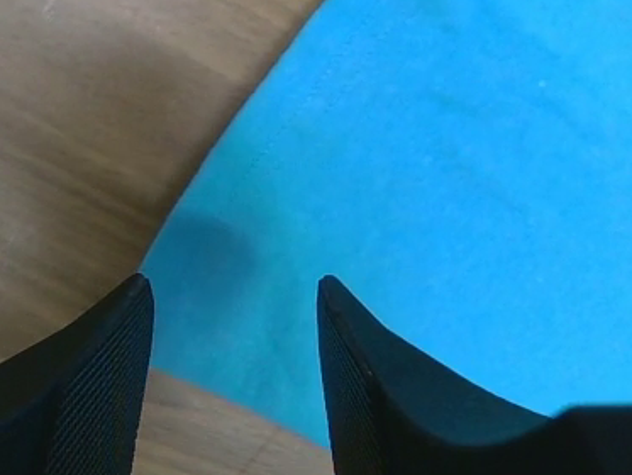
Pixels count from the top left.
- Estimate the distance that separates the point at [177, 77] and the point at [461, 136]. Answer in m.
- 0.077 meters
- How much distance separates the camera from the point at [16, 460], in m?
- 0.068 meters
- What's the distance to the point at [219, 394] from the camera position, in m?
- 0.178 meters
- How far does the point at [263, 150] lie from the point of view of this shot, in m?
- 0.165 meters
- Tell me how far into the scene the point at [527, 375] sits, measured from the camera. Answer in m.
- 0.206 meters
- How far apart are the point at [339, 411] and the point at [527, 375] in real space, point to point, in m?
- 0.112 meters
